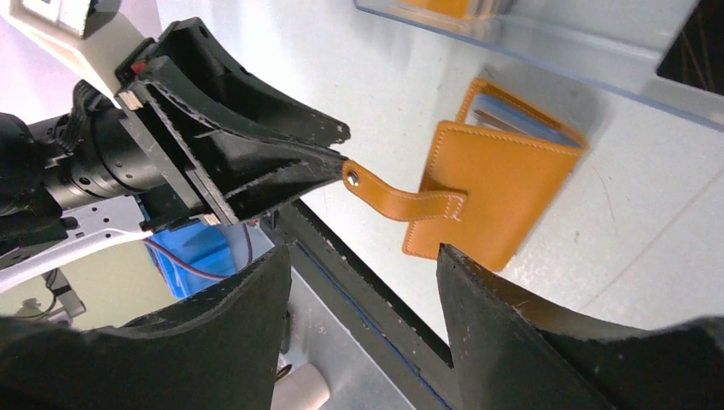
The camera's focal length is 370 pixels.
**Sorting detections by x descending, would the wallet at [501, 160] come after or before an object sitting exactly at the image centre?**
Before.

**If a marble started at the wallet and rolled straight toward the left edge of the photo, would it cross the photo's centre line?**
Yes.

